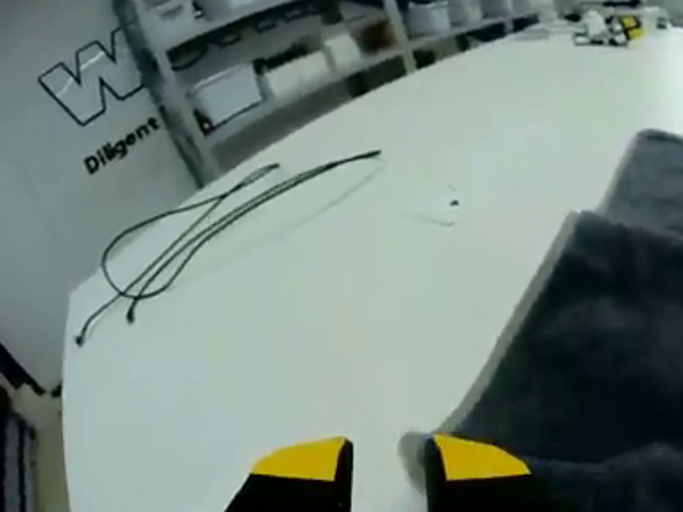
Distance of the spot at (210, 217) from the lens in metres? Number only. 0.61
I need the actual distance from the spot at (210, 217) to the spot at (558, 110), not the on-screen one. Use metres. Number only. 0.59
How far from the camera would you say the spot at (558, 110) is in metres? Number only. 0.49
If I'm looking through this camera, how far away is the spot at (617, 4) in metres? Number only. 1.25
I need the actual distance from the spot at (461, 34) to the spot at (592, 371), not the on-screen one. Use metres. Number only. 3.86
